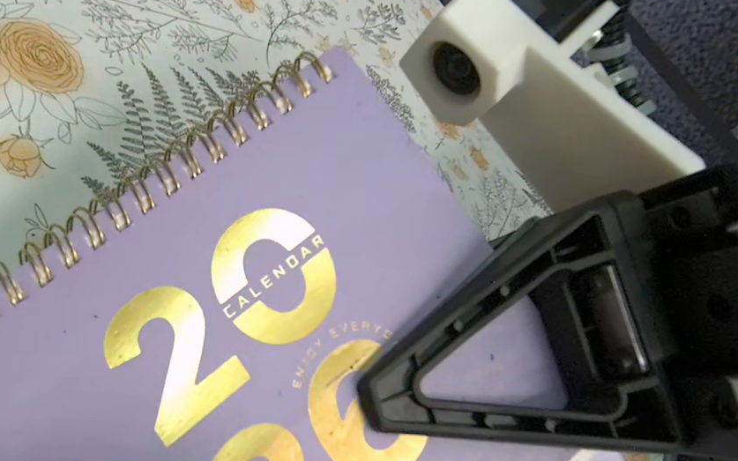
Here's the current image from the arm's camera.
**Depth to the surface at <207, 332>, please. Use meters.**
The picture puts the surface at <207, 332> at a depth of 0.155 metres.

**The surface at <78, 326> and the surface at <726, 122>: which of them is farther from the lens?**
Between the surface at <78, 326> and the surface at <726, 122>, the more distant from the lens is the surface at <726, 122>.

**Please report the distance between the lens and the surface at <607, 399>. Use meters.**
The surface at <607, 399> lies at roughly 0.188 metres from the camera.

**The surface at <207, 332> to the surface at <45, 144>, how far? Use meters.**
Between the surface at <207, 332> and the surface at <45, 144>, the distance is 0.123 metres.

